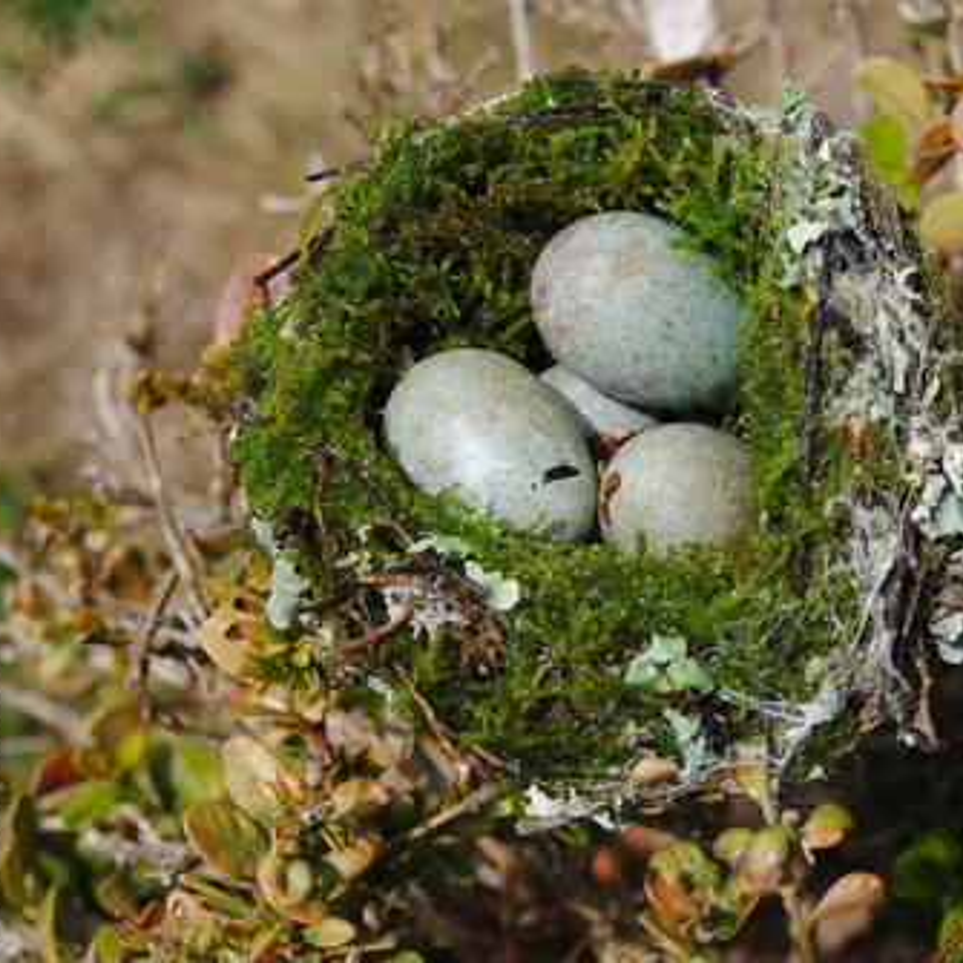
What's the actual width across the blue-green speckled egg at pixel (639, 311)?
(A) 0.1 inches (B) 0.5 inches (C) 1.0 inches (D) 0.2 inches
C
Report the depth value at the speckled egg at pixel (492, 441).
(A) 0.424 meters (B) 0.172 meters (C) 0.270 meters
C
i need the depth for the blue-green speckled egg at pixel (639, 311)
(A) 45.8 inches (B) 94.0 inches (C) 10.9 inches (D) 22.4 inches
C
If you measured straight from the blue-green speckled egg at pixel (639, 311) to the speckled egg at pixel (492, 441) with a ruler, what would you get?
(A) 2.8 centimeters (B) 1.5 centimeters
A
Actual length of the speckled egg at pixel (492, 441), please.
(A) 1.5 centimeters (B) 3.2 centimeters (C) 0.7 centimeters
B
